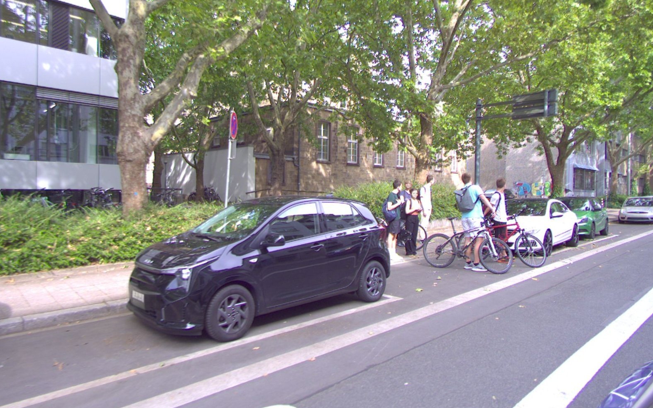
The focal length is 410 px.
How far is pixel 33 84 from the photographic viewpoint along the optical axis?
1629cm

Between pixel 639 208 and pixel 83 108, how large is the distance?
2921cm

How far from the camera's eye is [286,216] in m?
5.94

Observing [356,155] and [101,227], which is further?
[356,155]

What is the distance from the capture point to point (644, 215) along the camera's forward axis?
22859 millimetres

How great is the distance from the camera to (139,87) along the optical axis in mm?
8128

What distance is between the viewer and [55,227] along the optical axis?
695 cm

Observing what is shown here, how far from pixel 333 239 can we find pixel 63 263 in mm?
4657

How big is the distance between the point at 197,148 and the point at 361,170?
15.0 m

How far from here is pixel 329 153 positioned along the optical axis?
1314 inches

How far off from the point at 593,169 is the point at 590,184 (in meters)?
1.64

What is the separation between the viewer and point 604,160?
52.6 metres

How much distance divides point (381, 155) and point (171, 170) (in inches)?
751

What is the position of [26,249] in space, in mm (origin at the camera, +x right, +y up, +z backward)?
(-4683, -692, -6118)

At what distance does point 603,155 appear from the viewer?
5262cm

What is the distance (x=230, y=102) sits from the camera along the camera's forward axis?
2408cm

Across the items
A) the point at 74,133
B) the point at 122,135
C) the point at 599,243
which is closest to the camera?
the point at 122,135

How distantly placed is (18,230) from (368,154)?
1263 inches

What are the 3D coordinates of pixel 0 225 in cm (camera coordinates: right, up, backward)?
(-523, -33, -623)

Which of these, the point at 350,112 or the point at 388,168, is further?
the point at 388,168

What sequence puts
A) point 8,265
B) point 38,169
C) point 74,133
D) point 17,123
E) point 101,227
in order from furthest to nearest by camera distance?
1. point 17,123
2. point 74,133
3. point 38,169
4. point 101,227
5. point 8,265

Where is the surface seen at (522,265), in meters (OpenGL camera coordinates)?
(4.03, -1.21, -8.95)

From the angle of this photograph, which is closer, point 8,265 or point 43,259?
point 8,265
